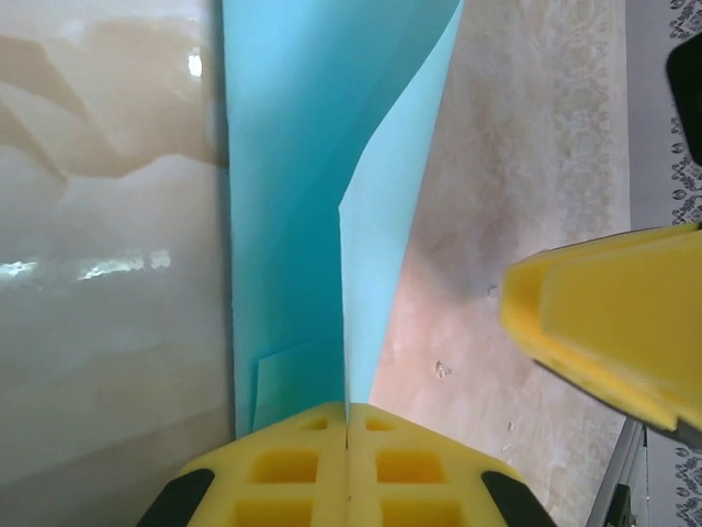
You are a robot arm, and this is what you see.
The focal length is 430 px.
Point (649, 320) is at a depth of 7 cm.
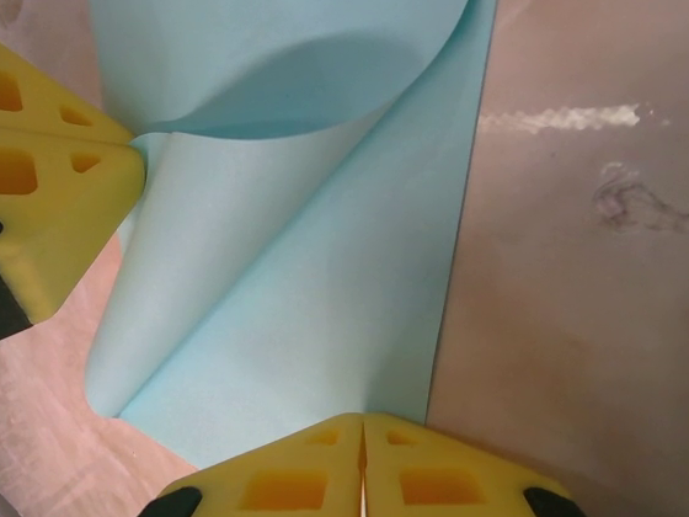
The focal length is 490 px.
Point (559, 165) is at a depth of 6 cm.
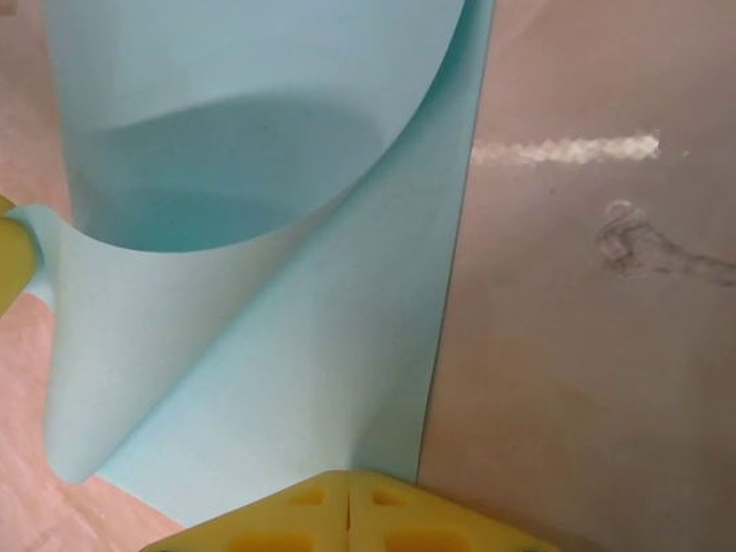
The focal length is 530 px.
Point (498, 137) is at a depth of 6 cm.
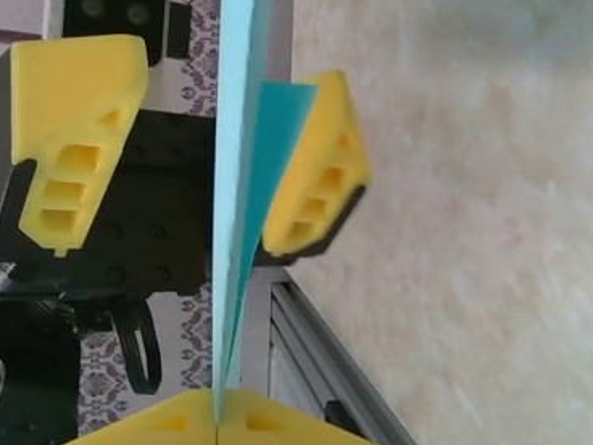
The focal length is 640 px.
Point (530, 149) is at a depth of 28 cm.
